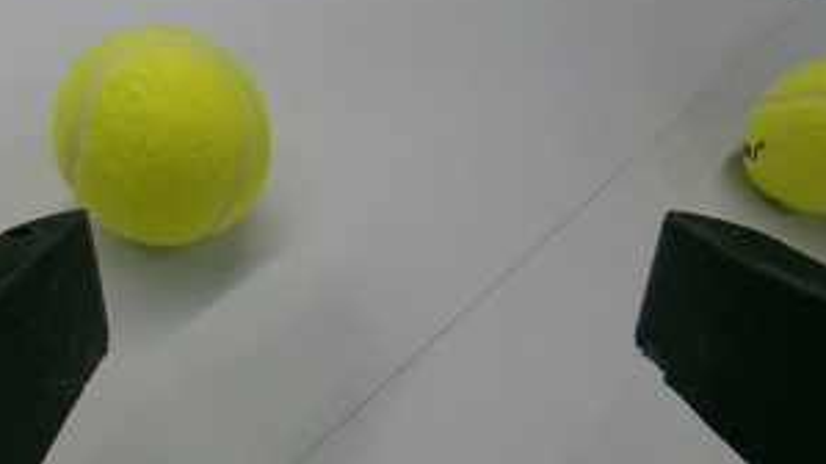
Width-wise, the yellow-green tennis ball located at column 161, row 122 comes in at 6.1 cm.
